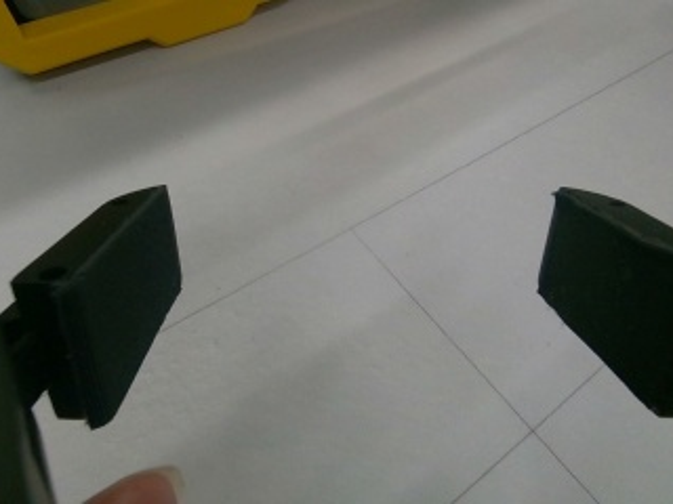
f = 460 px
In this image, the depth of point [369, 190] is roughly nineteen centimetres.
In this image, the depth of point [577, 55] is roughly twenty-six centimetres.
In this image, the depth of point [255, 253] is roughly seventeen centimetres.
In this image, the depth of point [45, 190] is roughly eighteen centimetres.
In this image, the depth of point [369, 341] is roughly fifteen centimetres.
